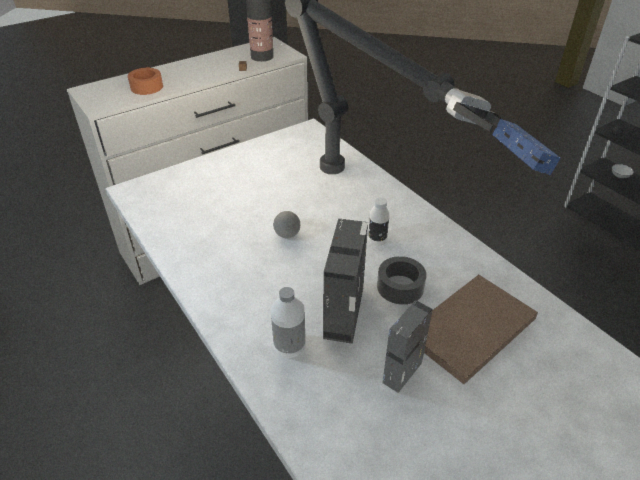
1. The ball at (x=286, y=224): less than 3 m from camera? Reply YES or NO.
YES
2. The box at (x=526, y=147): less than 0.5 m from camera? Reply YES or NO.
NO
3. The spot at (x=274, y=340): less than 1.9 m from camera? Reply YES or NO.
YES
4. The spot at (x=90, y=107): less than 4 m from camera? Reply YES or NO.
YES
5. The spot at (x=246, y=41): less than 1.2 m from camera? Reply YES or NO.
NO
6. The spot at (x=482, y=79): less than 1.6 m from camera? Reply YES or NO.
NO
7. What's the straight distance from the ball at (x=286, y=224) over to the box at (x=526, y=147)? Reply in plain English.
The 3D distance between the ball at (x=286, y=224) and the box at (x=526, y=147) comes to 0.59 m.
